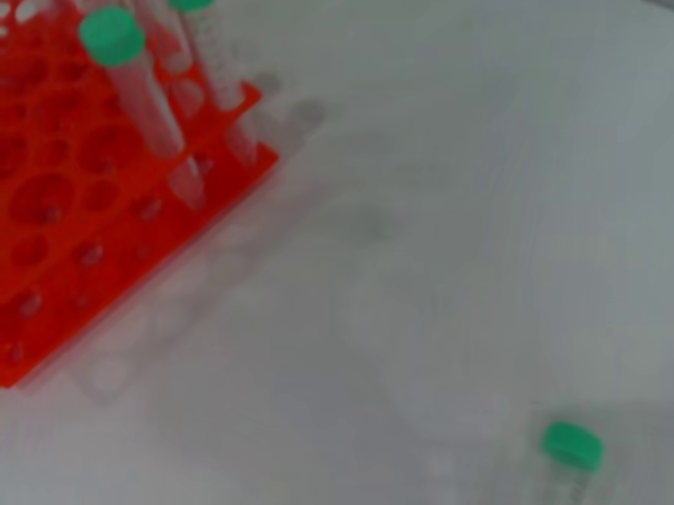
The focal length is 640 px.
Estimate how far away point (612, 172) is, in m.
0.345
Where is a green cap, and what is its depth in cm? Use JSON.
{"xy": [111, 36], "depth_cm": 25.0}
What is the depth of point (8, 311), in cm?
29.7
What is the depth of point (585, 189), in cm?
33.9
